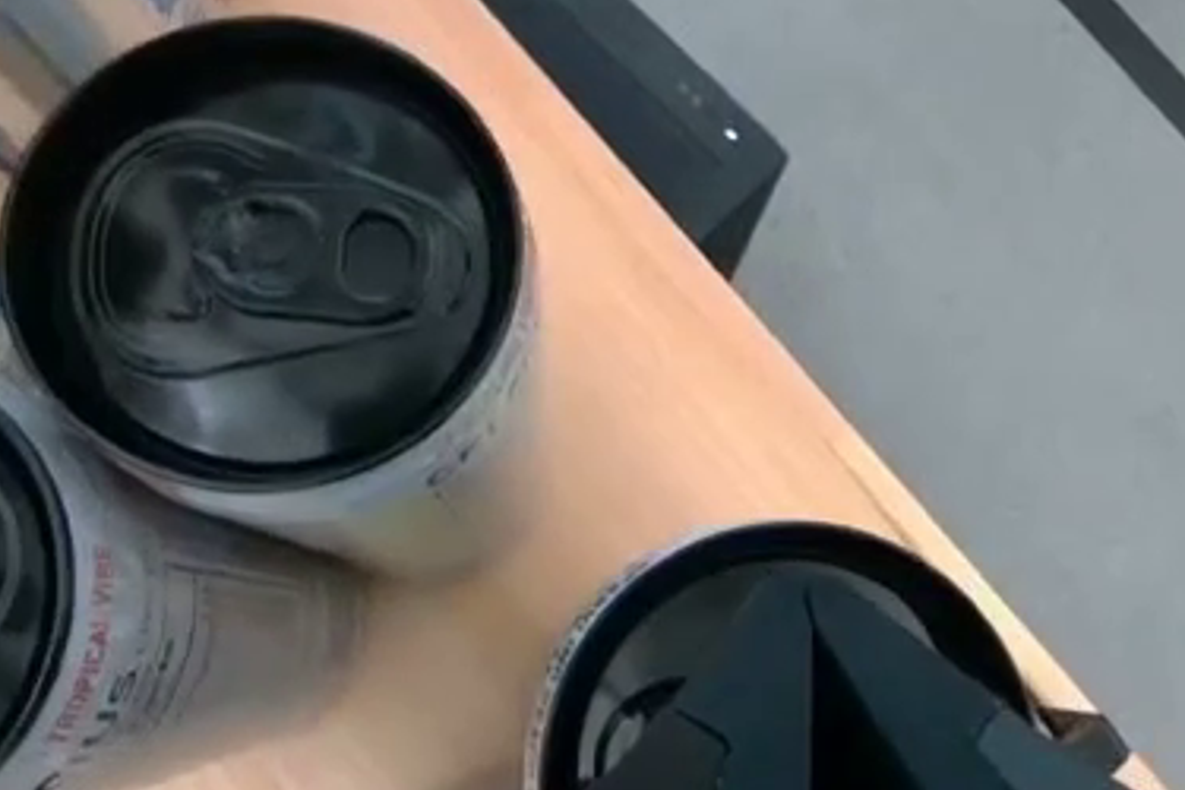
### To get the black-lidded can at (11, 636) to the black-topped can at (270, 257), which way does it have to go in the frame: down or up?
up

### With the wrist camera held in place, toward which side should the black-topped can at (270, 257) be moved to centre it horizontally in the image?
right

### The black-topped can at (270, 257) stays where it is. Does the black-lidded can at (11, 636) need to be moved left or right to reach it?
right

### With an aperture of 0.9 in, is the gripper too narrow for the black-topped can at (270, 257)?
Yes

